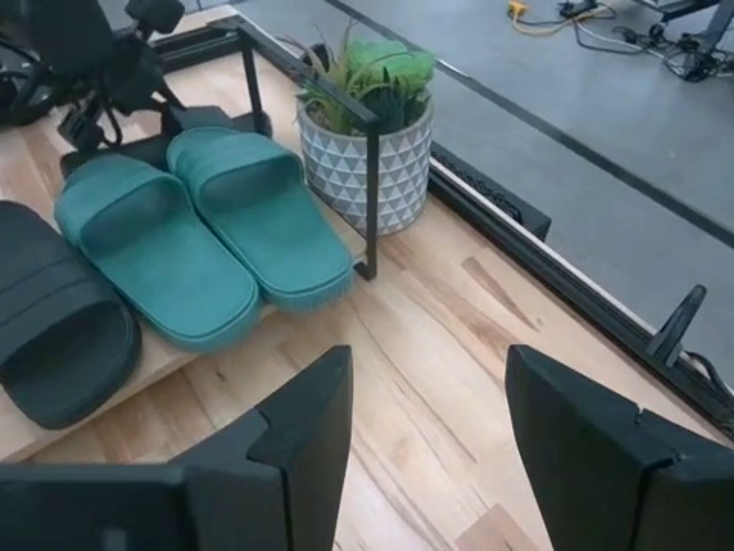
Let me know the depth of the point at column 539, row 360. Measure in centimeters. 9.4
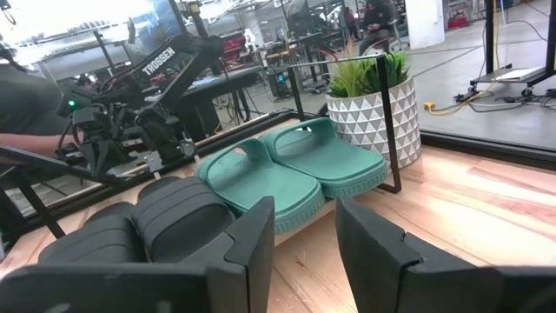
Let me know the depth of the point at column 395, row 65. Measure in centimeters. 39.5
